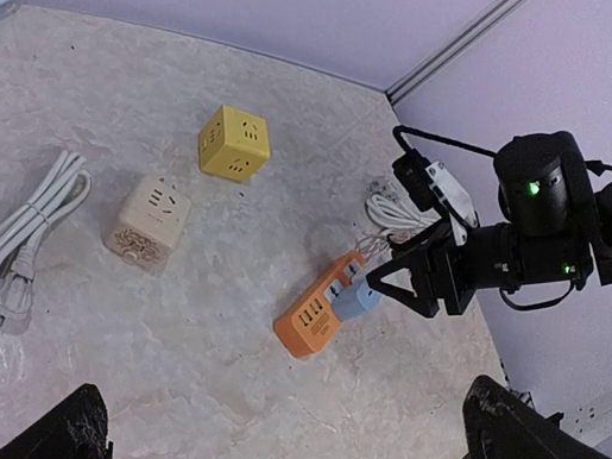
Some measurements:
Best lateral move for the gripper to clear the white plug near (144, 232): right.
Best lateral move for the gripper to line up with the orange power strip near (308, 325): right.
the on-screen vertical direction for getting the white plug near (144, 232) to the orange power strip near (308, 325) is down
